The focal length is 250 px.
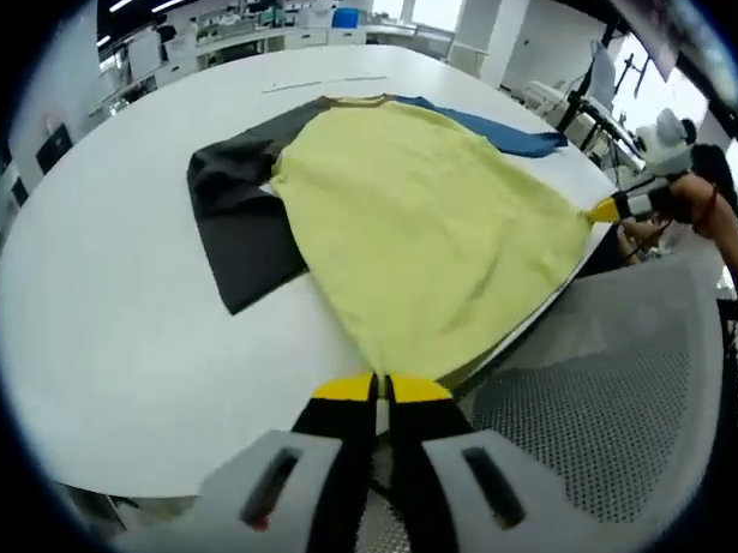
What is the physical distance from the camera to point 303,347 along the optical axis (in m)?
0.16

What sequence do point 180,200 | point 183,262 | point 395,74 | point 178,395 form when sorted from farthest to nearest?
point 395,74
point 180,200
point 183,262
point 178,395

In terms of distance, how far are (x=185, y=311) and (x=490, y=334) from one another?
239mm

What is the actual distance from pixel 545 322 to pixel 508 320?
0.06m

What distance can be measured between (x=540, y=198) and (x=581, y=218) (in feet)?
0.23

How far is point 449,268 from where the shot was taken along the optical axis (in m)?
0.20

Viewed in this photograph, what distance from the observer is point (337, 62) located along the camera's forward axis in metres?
0.55

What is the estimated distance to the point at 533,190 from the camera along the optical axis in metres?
0.27

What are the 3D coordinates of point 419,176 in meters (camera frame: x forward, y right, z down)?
(0.261, 0.055, -0.110)

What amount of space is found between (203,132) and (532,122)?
755 mm

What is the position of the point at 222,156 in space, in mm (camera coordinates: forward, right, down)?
(239, -175, -140)

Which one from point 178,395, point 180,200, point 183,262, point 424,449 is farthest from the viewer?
point 180,200

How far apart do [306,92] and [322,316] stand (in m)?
0.45

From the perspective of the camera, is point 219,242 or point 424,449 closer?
point 424,449

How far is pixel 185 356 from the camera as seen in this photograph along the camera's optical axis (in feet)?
0.48

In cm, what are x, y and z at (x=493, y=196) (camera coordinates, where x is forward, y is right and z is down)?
(26.3, 14.7, -9.4)

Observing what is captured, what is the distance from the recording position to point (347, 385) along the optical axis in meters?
0.10

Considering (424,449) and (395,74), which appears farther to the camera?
(395,74)

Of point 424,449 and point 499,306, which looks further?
point 499,306

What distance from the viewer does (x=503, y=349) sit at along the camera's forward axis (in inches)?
6.83

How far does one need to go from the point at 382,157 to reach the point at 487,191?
132 mm

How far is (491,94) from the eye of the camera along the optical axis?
0.56 meters

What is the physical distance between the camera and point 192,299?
16.9cm
